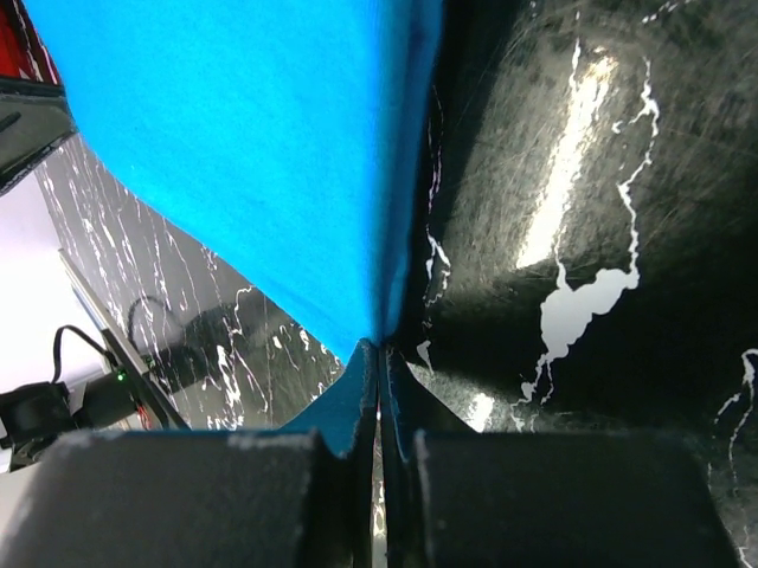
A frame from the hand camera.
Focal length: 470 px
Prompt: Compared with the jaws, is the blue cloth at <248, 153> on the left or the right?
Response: left

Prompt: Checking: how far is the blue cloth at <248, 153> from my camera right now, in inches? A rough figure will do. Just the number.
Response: 6

